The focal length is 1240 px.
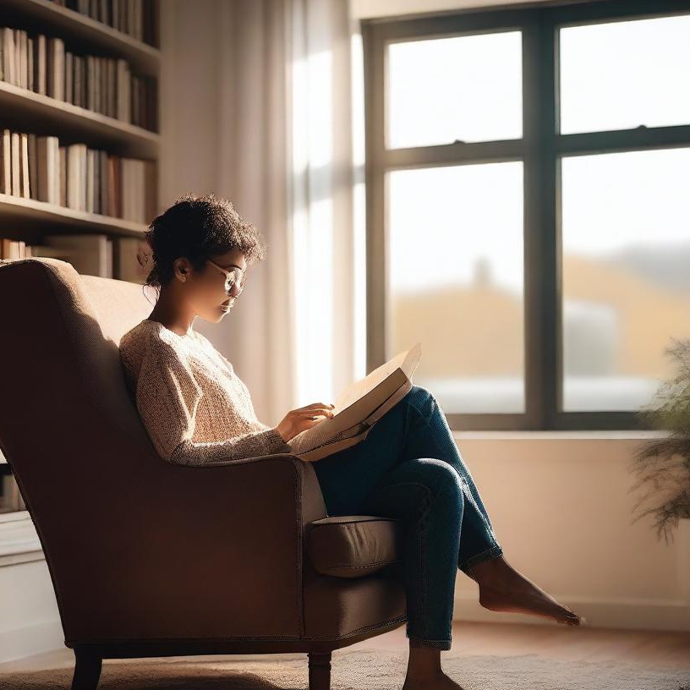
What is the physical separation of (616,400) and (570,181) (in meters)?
0.80

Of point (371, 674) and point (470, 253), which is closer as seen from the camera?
point (371, 674)

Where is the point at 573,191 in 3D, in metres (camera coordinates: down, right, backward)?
(-0.55, 0.82, -4.45)

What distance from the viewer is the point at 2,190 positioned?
3.61m

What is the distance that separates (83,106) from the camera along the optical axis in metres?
4.01

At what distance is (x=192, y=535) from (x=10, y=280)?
25.8 inches

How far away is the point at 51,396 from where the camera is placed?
8.60 ft

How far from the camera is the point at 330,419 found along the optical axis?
8.23ft

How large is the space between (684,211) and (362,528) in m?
2.32

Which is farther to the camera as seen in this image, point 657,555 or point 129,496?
point 657,555

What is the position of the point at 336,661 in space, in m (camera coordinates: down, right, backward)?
(0.82, -0.02, -3.20)

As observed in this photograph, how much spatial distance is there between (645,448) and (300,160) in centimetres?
150

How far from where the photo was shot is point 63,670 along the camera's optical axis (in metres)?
3.21

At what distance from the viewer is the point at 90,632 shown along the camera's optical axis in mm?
2657

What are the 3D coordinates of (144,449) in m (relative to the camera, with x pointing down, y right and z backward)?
(0.22, -0.42, -2.58)

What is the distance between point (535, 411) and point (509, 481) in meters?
0.35

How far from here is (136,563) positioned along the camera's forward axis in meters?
2.61

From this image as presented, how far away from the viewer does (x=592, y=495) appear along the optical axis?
4.07 m

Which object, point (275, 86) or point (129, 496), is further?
point (275, 86)

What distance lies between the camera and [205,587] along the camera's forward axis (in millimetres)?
2561

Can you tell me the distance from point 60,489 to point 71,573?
0.61ft
